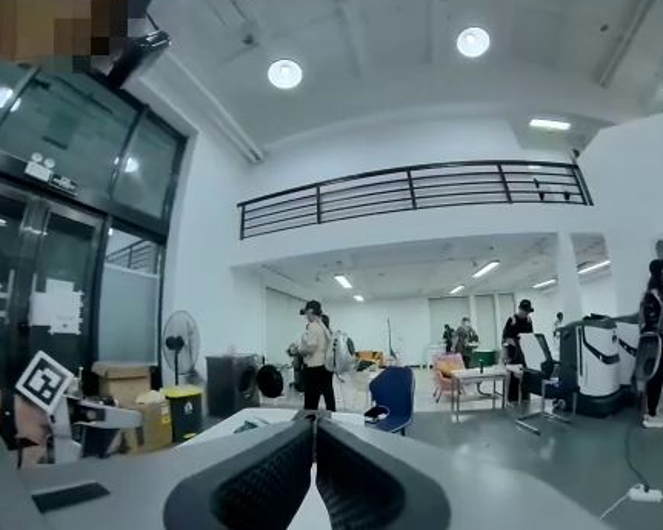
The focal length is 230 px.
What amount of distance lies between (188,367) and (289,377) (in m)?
3.000

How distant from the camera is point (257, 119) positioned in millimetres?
4028

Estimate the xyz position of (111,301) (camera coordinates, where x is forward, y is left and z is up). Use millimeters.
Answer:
(2064, 2611, -334)

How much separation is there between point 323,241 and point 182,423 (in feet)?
10.002

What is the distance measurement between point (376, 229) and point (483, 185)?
1.945 metres

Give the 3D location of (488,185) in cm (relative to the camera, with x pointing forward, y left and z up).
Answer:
(335.1, -249.8, 134.9)

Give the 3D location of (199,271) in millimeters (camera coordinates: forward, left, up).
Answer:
(3176, 1979, -44)

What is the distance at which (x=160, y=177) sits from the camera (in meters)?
3.010

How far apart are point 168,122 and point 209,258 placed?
2.408 m

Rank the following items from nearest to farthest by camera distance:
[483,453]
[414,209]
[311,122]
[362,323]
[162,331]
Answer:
1. [483,453]
2. [162,331]
3. [414,209]
4. [311,122]
5. [362,323]

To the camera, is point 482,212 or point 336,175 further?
point 336,175

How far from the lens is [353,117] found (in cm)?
411.3

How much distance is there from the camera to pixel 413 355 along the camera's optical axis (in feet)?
19.526

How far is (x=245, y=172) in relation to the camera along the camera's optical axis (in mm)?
4671

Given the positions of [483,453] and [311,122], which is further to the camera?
[311,122]

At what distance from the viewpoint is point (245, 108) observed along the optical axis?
3.783 meters

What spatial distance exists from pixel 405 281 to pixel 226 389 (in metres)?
4.748

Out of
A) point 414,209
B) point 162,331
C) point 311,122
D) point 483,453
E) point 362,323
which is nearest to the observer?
point 483,453

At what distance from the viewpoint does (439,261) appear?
4.253m

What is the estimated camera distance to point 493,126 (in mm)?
3605

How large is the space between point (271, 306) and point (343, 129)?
13.504 ft

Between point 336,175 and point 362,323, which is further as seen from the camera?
point 362,323

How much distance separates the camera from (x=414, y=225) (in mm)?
3307
